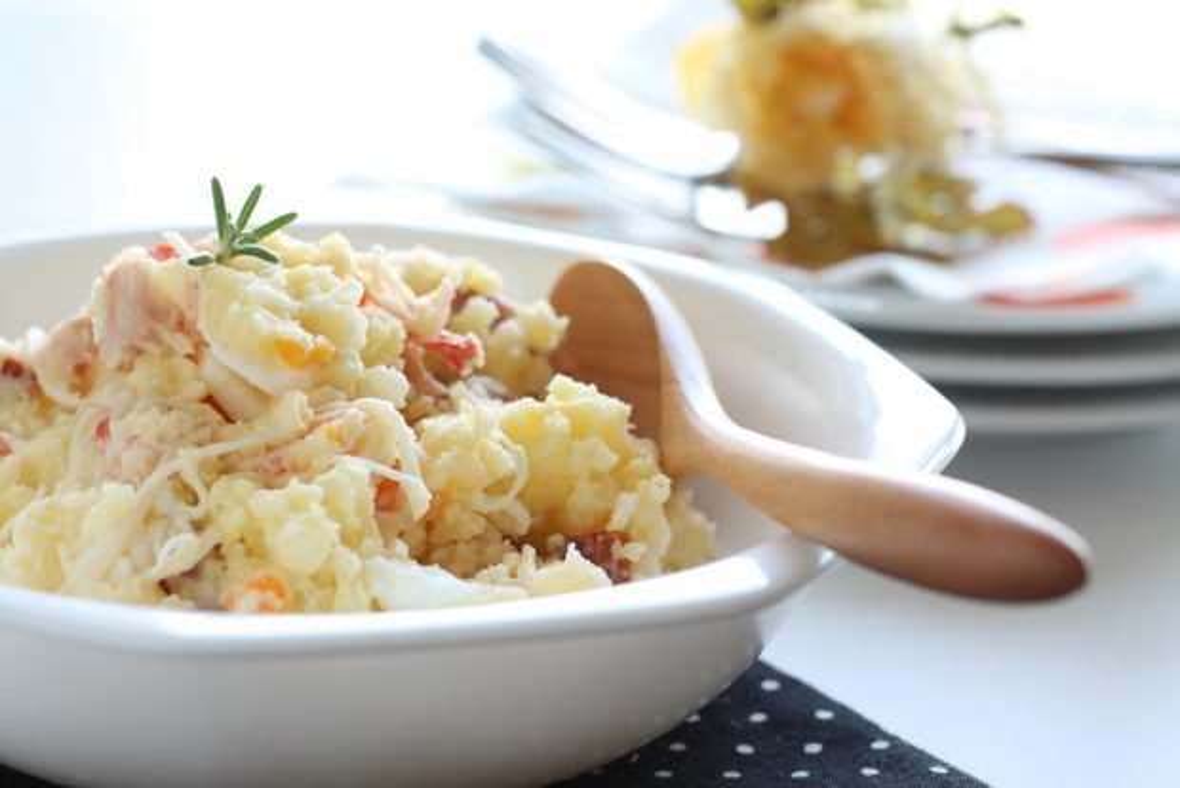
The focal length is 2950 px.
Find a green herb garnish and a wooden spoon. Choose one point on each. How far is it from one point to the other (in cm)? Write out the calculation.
Green herb garnish: pixel (238, 231), depth ≈ 78.7 cm
Wooden spoon: pixel (798, 474), depth ≈ 75.2 cm
Gap across the image ≈ 16.0 cm
Depth gap = 78.7 - 75.2 = 3.5 cm
Total distance = √(gap across the image² + depth gap²) = √(16.0² + 3.5²) = 16.4 cm
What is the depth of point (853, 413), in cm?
83.8
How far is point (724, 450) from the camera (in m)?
0.806
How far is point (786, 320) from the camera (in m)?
0.890
